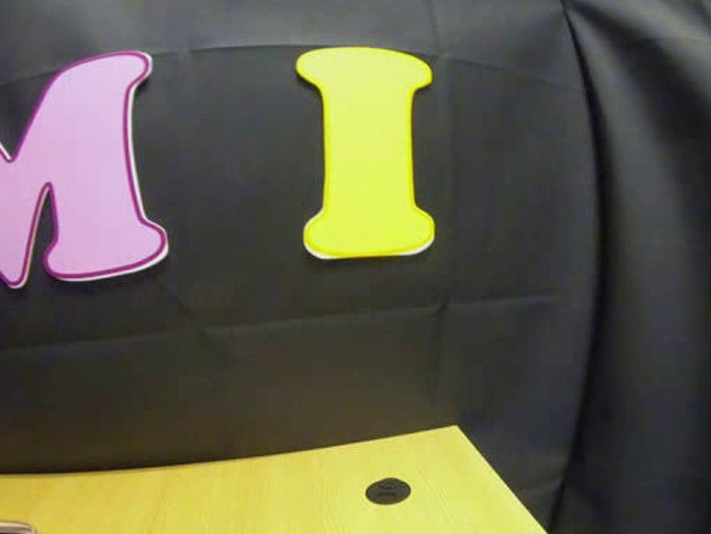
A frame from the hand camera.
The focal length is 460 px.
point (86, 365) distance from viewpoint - 48.2 cm
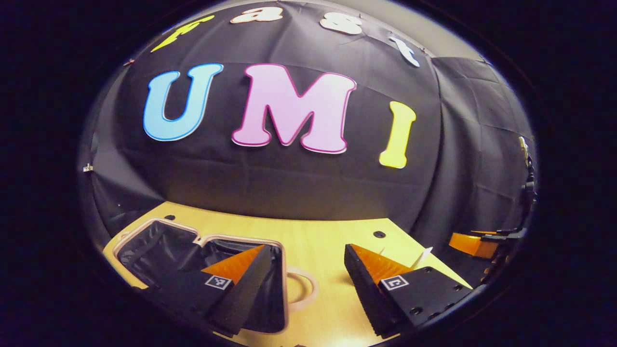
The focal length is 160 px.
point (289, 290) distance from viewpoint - 28.1 cm
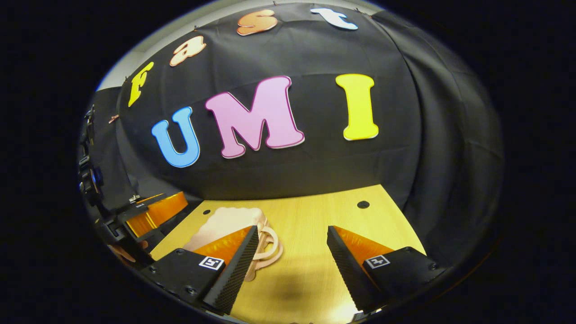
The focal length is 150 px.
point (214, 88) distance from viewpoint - 43.7 cm
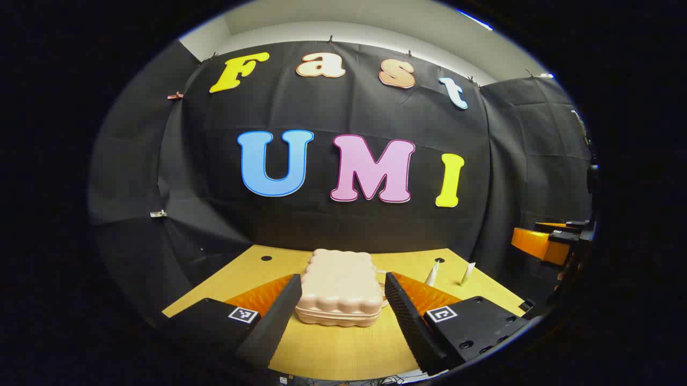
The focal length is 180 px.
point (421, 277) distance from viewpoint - 60.9 cm
